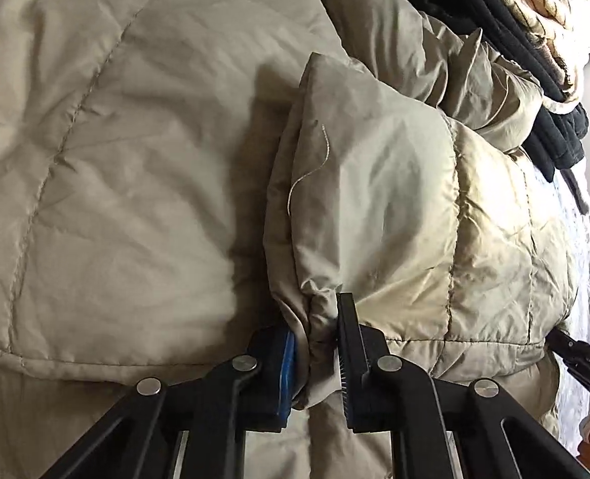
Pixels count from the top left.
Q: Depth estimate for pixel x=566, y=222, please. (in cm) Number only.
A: 35.1
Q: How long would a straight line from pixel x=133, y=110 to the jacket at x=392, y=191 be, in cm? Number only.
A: 10.9
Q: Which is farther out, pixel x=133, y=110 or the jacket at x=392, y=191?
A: jacket at x=392, y=191
